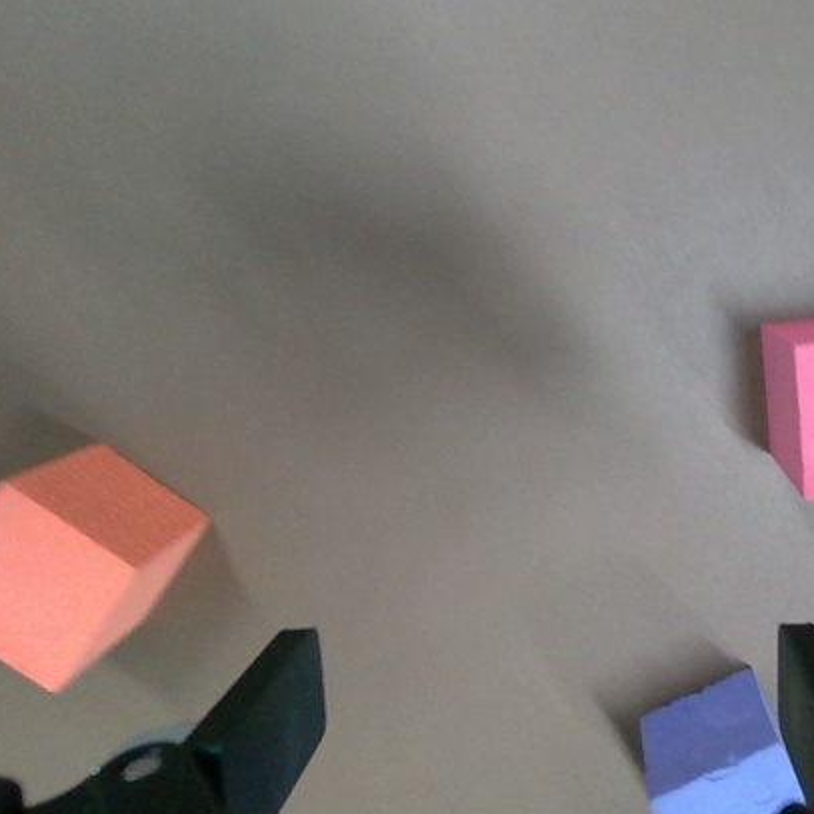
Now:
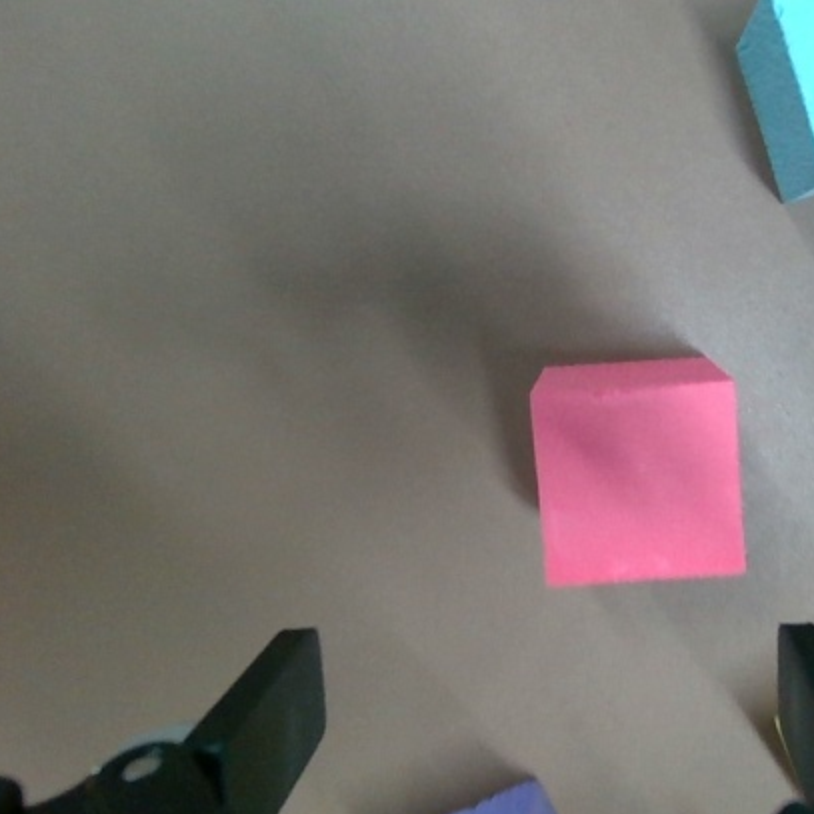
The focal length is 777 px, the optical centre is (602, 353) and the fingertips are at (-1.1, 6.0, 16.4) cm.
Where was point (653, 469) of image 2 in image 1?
out of view
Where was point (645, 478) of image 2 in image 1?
out of view
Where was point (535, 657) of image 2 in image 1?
[749, 565]
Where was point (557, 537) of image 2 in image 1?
[812, 459]
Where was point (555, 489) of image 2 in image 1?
[810, 421]
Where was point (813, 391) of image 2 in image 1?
out of view
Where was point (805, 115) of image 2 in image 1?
out of view
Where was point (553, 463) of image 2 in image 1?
[810, 400]
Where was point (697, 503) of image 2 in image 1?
out of view
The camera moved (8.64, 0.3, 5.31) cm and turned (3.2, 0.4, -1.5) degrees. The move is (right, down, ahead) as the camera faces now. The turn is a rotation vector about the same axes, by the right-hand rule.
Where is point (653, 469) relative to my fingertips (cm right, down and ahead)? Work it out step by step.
Match in image 1: out of view, so can't triangulate
Estimated depth ≈ 22.4 cm
Right of the camera = (x − centre x) × depth ÷ focal length = (653 − 602) × 22.4 ÷ 777 = 1.5 cm
Down from the camera = (y − centre y) × depth ÷ focal length = (469 − 353) × 22.4 ÷ 777 = 3.3 cm
Offset = (right, down, depth) − fingertips = (1.5, 3.3, 22.4) − (-1.1, 6.0, 16.4) = (2.6, -2.7, 6.0) cm
Would closing now pinch that exact spot? no
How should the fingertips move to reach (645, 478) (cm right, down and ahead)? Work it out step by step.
Match in image 1: out of view, so can't triangulate
Estimated depth ≈ 22.4 cm
Right of the camera = (x − centre x) × depth ÷ focal length = (645 − 602) × 22.4 ÷ 777 = 1.2 cm
Down from the camera = (y − centre y) × depth ÷ focal length = (478 − 353) × 22.4 ÷ 777 = 3.6 cm
Offset = (right, down, depth) − fingertips = (1.2, 3.6, 22.4) − (-1.1, 6.0, 16.4) = (2.3, -2.4, 6.0) cm
Would closing now pinch that exact spot? no
